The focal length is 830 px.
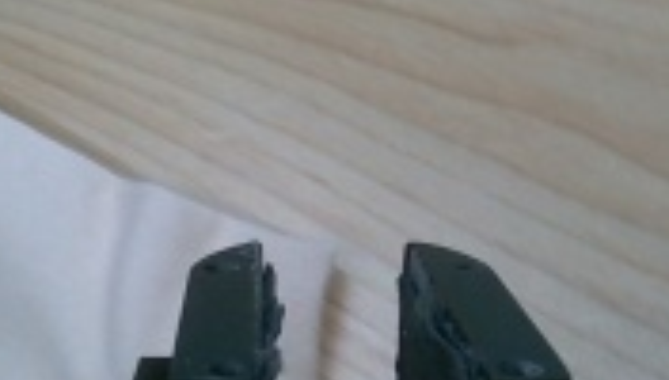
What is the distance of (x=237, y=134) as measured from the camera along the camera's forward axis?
0.18m

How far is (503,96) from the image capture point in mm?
173

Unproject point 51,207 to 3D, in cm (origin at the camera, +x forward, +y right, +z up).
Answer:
(17.8, -6.2, -0.4)

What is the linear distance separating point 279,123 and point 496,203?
51 millimetres

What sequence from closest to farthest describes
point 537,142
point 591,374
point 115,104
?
1. point 591,374
2. point 537,142
3. point 115,104

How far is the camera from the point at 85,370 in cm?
15.5

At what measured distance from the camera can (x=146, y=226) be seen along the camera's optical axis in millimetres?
169

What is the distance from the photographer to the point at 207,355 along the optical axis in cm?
7.6

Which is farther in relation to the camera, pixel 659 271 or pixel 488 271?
pixel 659 271

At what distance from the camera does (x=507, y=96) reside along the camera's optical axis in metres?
0.17

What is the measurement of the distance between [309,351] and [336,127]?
5.2 centimetres

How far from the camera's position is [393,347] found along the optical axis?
5.75 inches

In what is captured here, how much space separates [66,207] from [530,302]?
0.325 ft

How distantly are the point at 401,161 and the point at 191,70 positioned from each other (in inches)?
2.29

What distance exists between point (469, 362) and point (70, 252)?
11.5cm

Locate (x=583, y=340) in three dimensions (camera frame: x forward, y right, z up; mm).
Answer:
(141, 42, -26)

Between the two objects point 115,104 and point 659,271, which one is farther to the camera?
point 115,104

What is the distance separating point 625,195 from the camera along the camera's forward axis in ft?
0.51

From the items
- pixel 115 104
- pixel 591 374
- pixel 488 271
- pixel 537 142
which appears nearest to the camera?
pixel 488 271

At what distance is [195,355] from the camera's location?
0.08 metres

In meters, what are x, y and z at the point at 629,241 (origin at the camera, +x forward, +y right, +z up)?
(0.150, 0.052, -0.009)

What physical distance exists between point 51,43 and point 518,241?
13.0cm

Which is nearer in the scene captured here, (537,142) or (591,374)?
(591,374)
